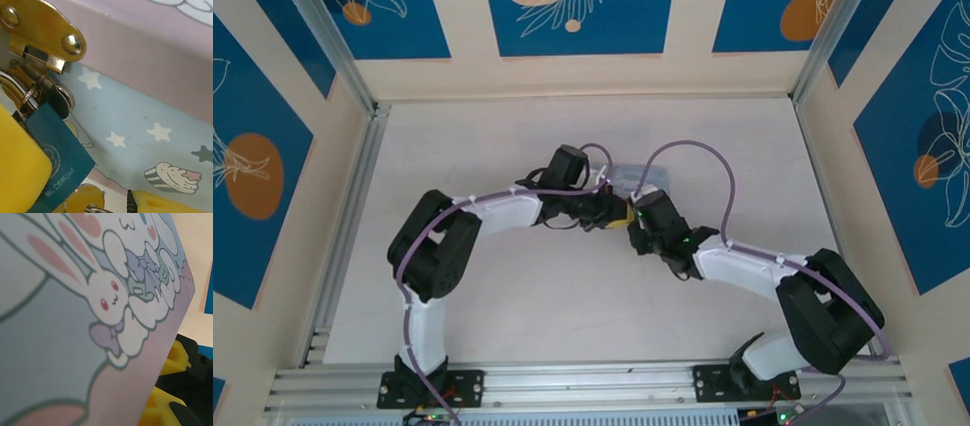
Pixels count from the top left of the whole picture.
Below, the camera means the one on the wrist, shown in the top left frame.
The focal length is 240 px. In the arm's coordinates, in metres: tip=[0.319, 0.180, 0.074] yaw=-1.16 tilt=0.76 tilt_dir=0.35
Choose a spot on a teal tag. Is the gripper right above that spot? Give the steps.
Teal tag: pixel (57, 158)
Where the gripper would land: (102, 201)
Offset right in the picture: about -0.014 m
Offset up in the picture: about 0.013 m
Picture right, in the arm's axes = (cos(yaw), sin(yaw)) = (cos(-1.16), sin(-1.16)) = (0.399, -0.917)
Picture up, in the arm's axes = (-sin(yaw), cos(yaw)) = (0.917, 0.399)
Move = offset right * picture right + offset up * picture up = -0.014 * (0.399, -0.917) + 0.013 * (0.917, 0.399) = (0.006, 0.018) m
New position = tip + move = (0.319, 0.180) + (0.006, 0.018) = (0.325, 0.198) m
Length of the move = sqrt(0.006^2 + 0.018^2) = 0.019 m
Lined up (within 0.02 m)? 0.019 < 0.02, so yes
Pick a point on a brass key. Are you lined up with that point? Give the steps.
Brass key: pixel (82, 207)
Where the gripper would land: (102, 201)
Offset right in the picture: about -0.008 m
Offset up in the picture: about 0.000 m
Picture right, in the arm's axes = (cos(yaw), sin(yaw)) = (cos(-1.16), sin(-1.16)) = (0.399, -0.917)
Picture up, in the arm's axes = (-sin(yaw), cos(yaw)) = (0.917, 0.399)
Move = offset right * picture right + offset up * picture up = -0.008 * (0.399, -0.917) + 0.000 * (0.917, 0.399) = (-0.003, 0.007) m
New position = tip + move = (0.319, 0.180) + (-0.003, 0.007) = (0.316, 0.187) m
Length of the move = sqrt((-0.003)^2 + 0.007^2) = 0.008 m
Lined up (within 0.02 m)? 0.008 < 0.02, so yes
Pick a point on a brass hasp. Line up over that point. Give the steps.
Brass hasp: pixel (42, 30)
Where the gripper would land: (102, 201)
Offset right in the picture: about -0.017 m
Offset up in the picture: about 0.038 m
Picture right, in the arm's axes = (cos(yaw), sin(yaw)) = (cos(-1.16), sin(-1.16)) = (0.399, -0.917)
Picture up, in the arm's axes = (-sin(yaw), cos(yaw)) = (0.917, 0.399)
Move = offset right * picture right + offset up * picture up = -0.017 * (0.399, -0.917) + 0.038 * (0.917, 0.399) = (0.028, 0.031) m
New position = tip + move = (0.319, 0.180) + (0.028, 0.031) = (0.347, 0.211) m
Length of the move = sqrt(0.028^2 + 0.031^2) = 0.042 m
Lined up before the move (within 0.02 m)? 0.042 >= 0.02, so no
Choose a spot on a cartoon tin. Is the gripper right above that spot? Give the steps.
Cartoon tin: pixel (179, 128)
Where the gripper would land: (102, 201)
Offset right in the picture: about 0.018 m
Offset up in the picture: about 0.022 m
Picture right, in the arm's axes = (cos(yaw), sin(yaw)) = (cos(-1.16), sin(-1.16)) = (0.399, -0.917)
Picture up, in the arm's axes = (-sin(yaw), cos(yaw)) = (0.917, 0.399)
Move = offset right * picture right + offset up * picture up = 0.018 * (0.399, -0.917) + 0.022 * (0.917, 0.399) = (0.027, -0.008) m
New position = tip + move = (0.319, 0.180) + (0.027, -0.008) = (0.346, 0.172) m
Length of the move = sqrt(0.027^2 + (-0.008)^2) = 0.028 m
Lined up (within 0.02 m)? 0.028 >= 0.02, so no
